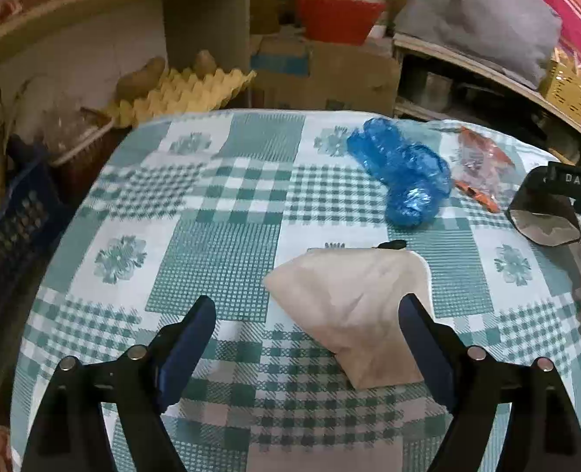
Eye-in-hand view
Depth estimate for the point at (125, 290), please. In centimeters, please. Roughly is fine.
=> 16 centimetres, roughly.
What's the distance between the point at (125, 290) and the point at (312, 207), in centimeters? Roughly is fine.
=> About 15 centimetres, straight-line.
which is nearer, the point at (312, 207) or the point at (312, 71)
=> The point at (312, 207), by the look of it.
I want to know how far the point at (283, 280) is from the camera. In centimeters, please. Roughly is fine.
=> Somewhere near 15 centimetres.
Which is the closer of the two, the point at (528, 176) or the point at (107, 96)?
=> The point at (528, 176), by the look of it.
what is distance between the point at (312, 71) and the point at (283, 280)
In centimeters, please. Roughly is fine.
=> About 56 centimetres, straight-line.
